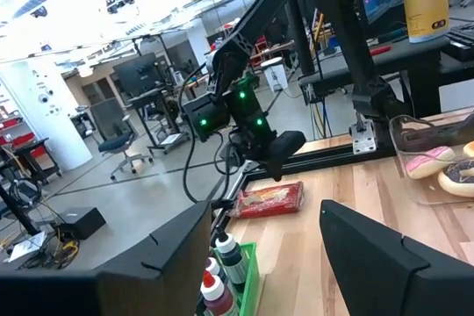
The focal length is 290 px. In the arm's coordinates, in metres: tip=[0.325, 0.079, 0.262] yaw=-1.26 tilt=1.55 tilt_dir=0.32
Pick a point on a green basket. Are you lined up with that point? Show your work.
Green basket: pixel (249, 298)
Where the gripper would land if lowered vertically: below the picture
Gap right in the picture ~ -0.096 m
Gap up in the picture ~ 0.201 m
Picture right, in the arm's axes = (cos(yaw), sin(yaw)) = (cos(-1.26), sin(-1.26)) = (0.306, -0.952)
Picture up, in the arm's axes = (-sin(yaw), cos(yaw)) = (0.952, 0.306)
Move = gap right * picture right + gap up * picture up = -0.096 * (0.306, -0.952) + 0.201 * (0.952, 0.306) = (0.162, 0.153) m
New position = tip + move = (0.325, 0.079) + (0.162, 0.153) = (0.487, 0.232) m
Length of the move = sqrt(0.162**2 + 0.153**2) = 0.223 m
Lined up (within 0.02 m)? 0.223 >= 0.02, so no
